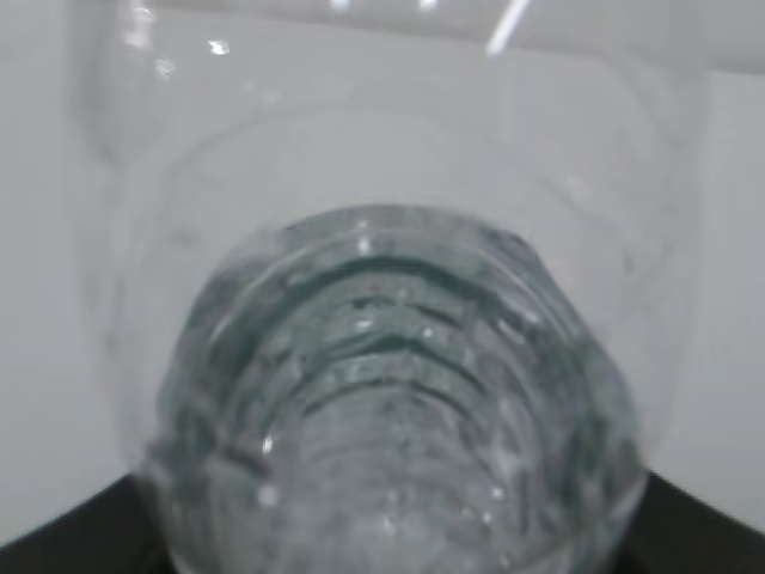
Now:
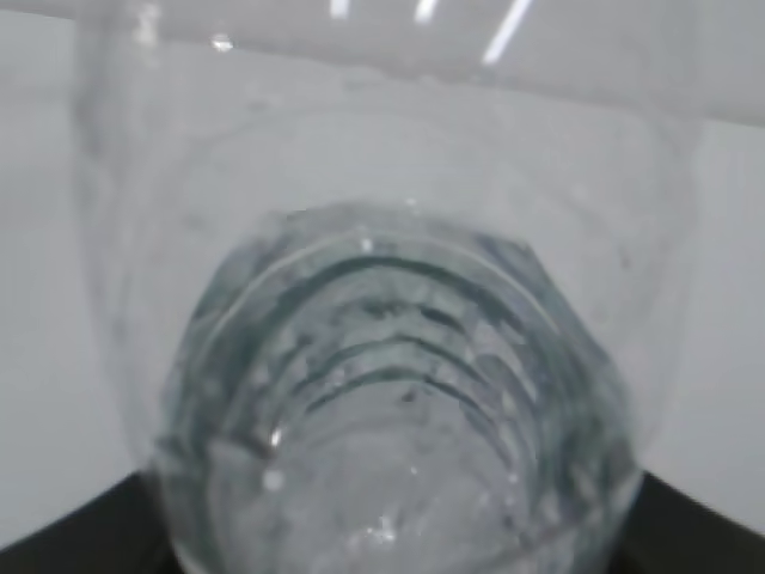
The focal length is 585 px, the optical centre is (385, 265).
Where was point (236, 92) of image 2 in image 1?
[179, 56]
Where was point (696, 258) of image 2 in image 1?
[692, 223]
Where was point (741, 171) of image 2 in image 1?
[737, 127]
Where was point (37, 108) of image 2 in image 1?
out of view
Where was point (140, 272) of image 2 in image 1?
[54, 255]
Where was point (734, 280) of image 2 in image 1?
[735, 245]
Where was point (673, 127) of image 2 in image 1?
[661, 83]
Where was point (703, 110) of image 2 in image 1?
[692, 65]
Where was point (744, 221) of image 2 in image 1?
[742, 181]
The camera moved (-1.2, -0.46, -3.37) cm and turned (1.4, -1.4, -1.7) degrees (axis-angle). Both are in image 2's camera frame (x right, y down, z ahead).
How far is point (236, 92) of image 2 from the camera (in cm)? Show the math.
Match in image 1: (179, 56)
Lens distortion: small
Without the rotation = (179, 56) rotated by (-1.4, 1.4, 1.7) degrees = (203, 68)
Shift in x = 203 − 236 = -33 px
Pixels from centre = 203 − 385 = -182 px
Depth = (focal length × move right − pixels from centre × move ahead) ÷ shift = (585 × (-1.2) − (-182) × (-3.37)) ÷ (-33) = (-702 − 613.34) ÷ (-33) = -1315.34 ÷ (-33) = 39.9 cm
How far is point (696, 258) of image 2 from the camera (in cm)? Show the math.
Match in image 1: (692, 223)
Lens distortion: small
Without the rotation = (692, 223) rotated by (-1.4, 1.4, 1.7) degrees = (711, 246)
Shift in x = 711 − 696 = 15 px
Pixels from centre = 711 − 385 = 326 px
Depth = (focal length × move right − pixels from centre × move ahead) ÷ shift = (585 × (-1.2) − 326 × (-3.37)) ÷ 15 = (-702 − (-1098.62)) ÷ 15 = 396.62 ÷ 15 = 26.4 cm
